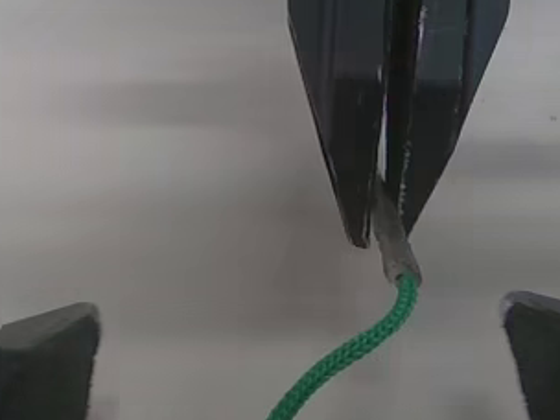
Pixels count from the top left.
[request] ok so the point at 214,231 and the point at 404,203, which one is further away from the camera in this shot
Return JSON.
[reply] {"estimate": "point at 214,231"}
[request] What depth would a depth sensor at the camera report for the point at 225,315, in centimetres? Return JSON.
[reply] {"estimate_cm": 12.2}
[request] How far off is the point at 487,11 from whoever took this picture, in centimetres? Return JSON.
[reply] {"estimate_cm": 10.6}
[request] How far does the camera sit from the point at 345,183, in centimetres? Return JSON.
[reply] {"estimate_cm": 10.9}
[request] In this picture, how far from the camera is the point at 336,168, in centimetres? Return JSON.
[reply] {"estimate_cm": 10.9}
